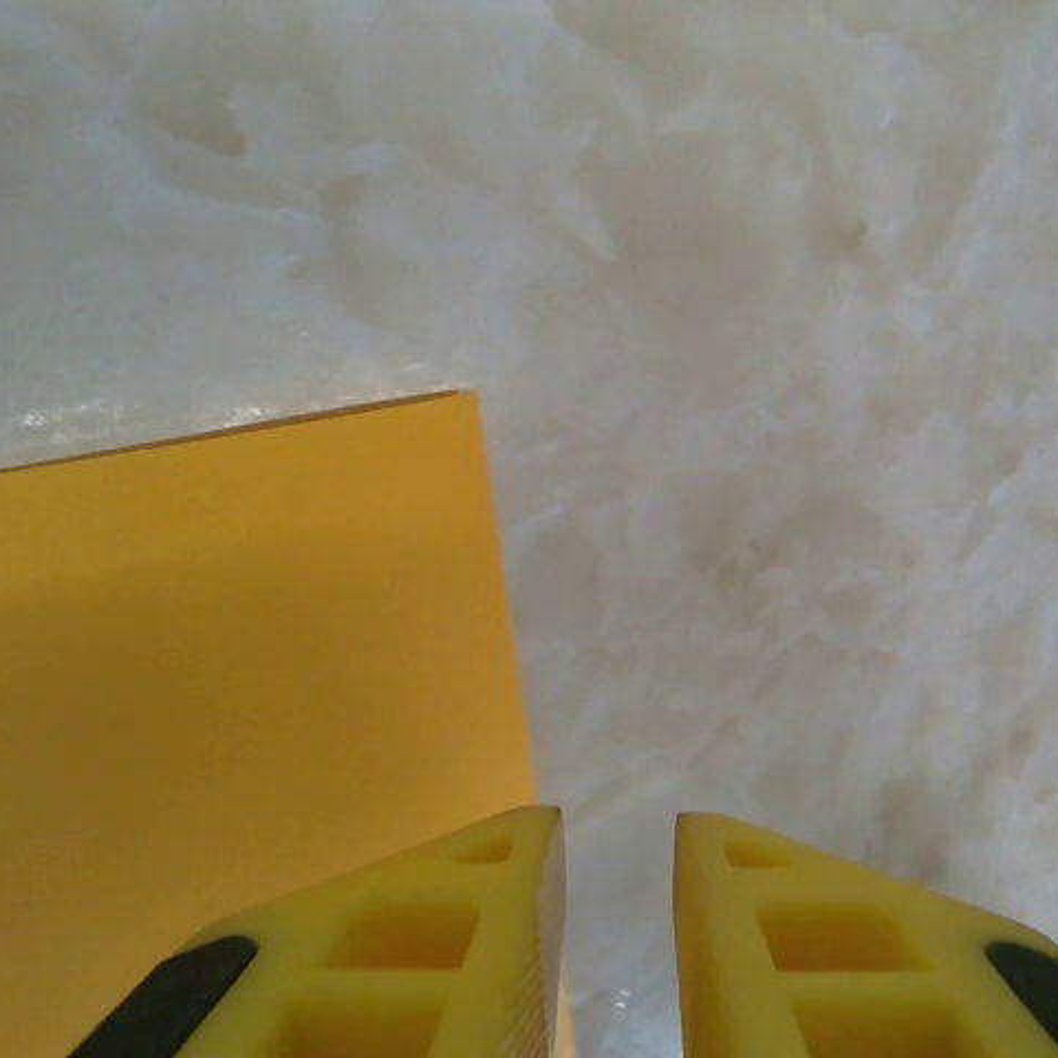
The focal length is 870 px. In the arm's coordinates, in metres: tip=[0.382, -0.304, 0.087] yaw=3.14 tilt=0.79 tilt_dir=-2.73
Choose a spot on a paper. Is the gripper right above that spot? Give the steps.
Paper: at (210, 660)
Spot straight below the gripper: (339, 692)
Gap right in the picture: about -0.020 m
Gap up in the picture: about 0.010 m
Picture right, in the arm's axes = (cos(yaw), sin(yaw)) = (cos(3.14), sin(3.14)) = (-1.000, 0.002)
Picture up, in the arm's axes = (-sin(yaw), cos(yaw)) = (-0.002, -1.000)
Move = gap right * picture right + gap up * picture up = -0.020 * (-1.000, 0.002) + 0.010 * (-0.002, -1.000) = (0.020, -0.010) m
Target = tip + move = (0.382, -0.304) + (0.020, -0.010) = (0.402, -0.314) m
Length of the move = sqrt(0.020^2 + (-0.010)^2) = 0.022 m
Lined up (within 0.02 m)? 0.022 >= 0.02, so no
